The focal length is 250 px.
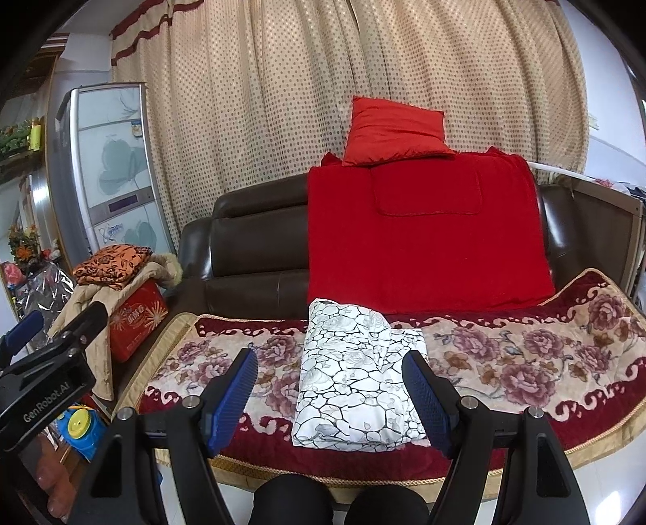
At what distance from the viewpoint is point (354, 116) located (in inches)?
32.94

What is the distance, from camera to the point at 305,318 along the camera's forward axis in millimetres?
826

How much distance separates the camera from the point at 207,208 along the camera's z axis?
1197 millimetres

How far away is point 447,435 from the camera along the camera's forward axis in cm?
7.0

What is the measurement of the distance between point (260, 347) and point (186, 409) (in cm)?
66.6

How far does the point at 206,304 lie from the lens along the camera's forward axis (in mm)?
978

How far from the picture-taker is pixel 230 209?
97.9cm

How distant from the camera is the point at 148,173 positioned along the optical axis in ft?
3.549

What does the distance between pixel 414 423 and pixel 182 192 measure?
1.486 meters

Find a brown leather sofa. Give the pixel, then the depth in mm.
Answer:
(250,250), 938 mm

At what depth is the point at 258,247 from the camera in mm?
927

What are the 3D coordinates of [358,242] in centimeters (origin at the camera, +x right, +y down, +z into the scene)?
(9.4, -12.1, 75.7)

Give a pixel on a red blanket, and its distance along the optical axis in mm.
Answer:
(424,234), 711 mm

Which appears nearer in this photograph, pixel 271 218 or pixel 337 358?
pixel 337 358

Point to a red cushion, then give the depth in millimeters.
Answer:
[396,133], 756 millimeters

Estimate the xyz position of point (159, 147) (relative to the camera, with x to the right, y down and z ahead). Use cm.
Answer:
(-100.4, -80.0, 105.4)

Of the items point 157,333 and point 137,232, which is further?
point 137,232

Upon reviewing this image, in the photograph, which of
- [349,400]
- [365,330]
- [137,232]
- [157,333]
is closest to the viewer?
[349,400]

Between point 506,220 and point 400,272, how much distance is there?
1.406 ft

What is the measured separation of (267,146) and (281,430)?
109.3 centimetres

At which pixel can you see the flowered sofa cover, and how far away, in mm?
(525,355), 454 mm
